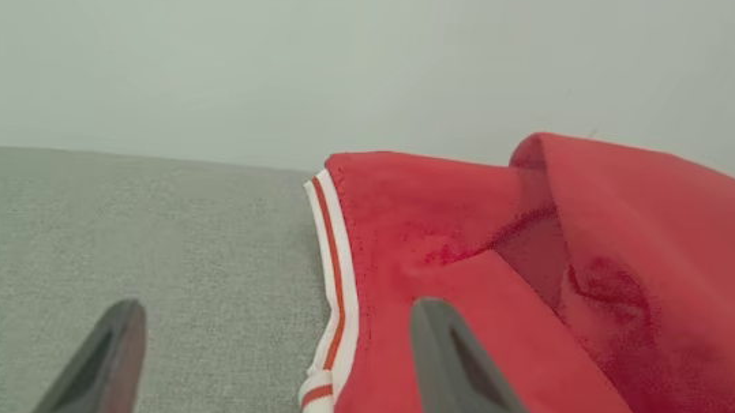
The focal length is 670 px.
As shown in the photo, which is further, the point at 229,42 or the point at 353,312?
the point at 229,42

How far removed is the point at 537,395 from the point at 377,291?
0.10 m

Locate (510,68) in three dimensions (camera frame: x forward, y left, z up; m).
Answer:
(0.643, -0.128, 0.122)

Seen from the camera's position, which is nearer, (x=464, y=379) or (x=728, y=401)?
(x=464, y=379)

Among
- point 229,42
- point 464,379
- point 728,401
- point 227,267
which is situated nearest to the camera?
point 464,379

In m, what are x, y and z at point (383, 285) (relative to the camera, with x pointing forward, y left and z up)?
(0.314, -0.008, -0.038)

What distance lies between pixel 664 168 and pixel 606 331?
0.294 ft

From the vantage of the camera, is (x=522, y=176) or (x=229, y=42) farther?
(x=229, y=42)

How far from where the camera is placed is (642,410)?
243 mm

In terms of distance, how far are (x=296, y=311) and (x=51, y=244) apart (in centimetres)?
14.1

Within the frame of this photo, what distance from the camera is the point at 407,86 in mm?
641

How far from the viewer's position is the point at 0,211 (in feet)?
1.19

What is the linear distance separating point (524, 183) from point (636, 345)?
0.305 ft

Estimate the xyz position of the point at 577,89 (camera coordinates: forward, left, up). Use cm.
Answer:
(65.4, -19.0, 10.4)

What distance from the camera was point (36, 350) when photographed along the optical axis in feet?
0.83

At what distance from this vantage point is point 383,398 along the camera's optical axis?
0.822ft

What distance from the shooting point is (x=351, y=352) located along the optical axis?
268mm

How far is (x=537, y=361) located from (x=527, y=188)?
91mm

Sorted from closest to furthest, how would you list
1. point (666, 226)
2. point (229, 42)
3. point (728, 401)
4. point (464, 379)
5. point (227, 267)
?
point (464, 379) < point (728, 401) < point (666, 226) < point (227, 267) < point (229, 42)

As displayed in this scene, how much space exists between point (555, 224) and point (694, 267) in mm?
59

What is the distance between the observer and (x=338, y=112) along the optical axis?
646 mm

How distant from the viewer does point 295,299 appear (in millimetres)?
308

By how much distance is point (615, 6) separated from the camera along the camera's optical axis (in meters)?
0.63
